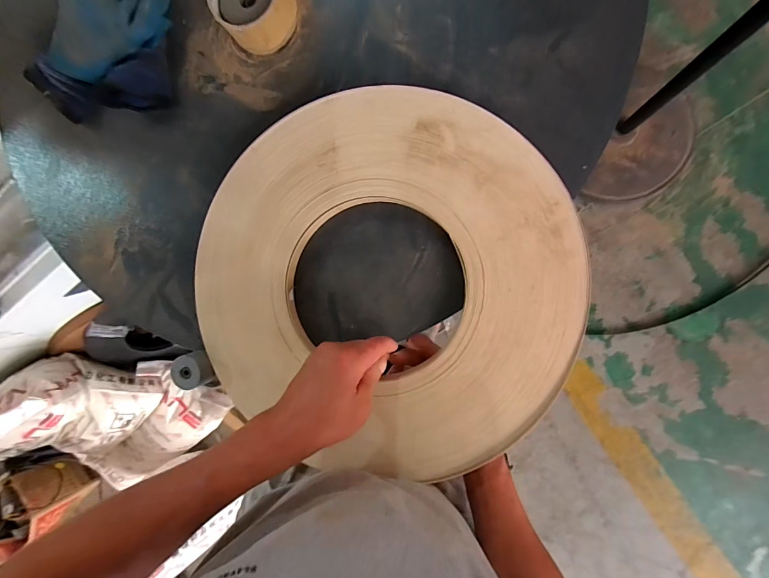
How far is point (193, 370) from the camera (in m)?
0.399
